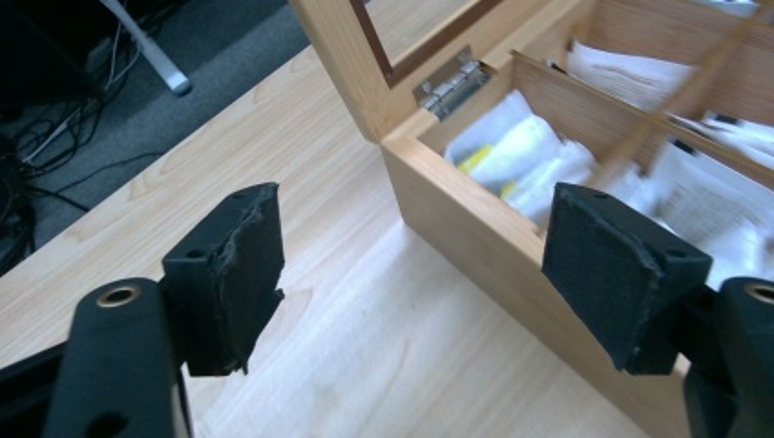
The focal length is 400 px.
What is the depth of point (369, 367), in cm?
20.3
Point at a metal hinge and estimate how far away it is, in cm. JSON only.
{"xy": [444, 90], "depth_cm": 18.7}
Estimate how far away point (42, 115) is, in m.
1.540
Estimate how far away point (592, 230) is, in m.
0.074
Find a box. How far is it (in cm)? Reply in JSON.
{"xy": [499, 37], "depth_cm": 19.6}
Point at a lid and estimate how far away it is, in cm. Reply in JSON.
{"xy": [358, 31], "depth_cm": 15.7}
